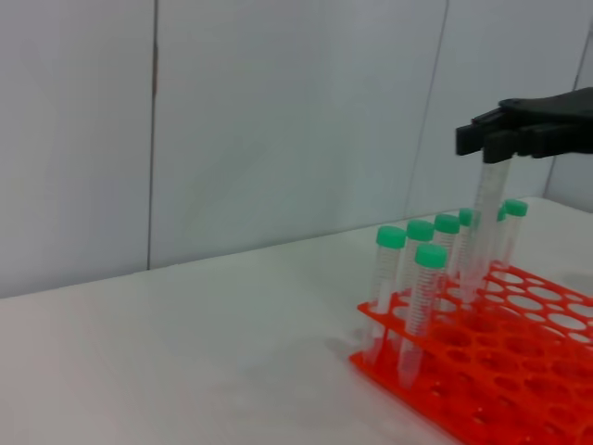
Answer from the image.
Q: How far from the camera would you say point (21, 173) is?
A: around 48.8 cm
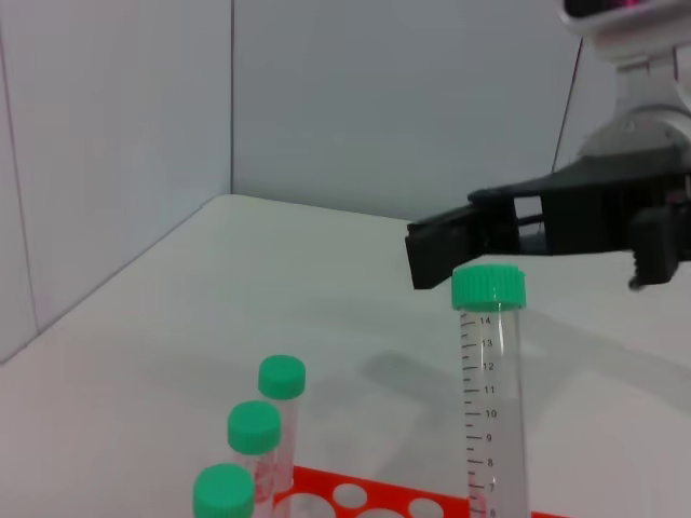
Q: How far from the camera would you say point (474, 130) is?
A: around 75.6 cm
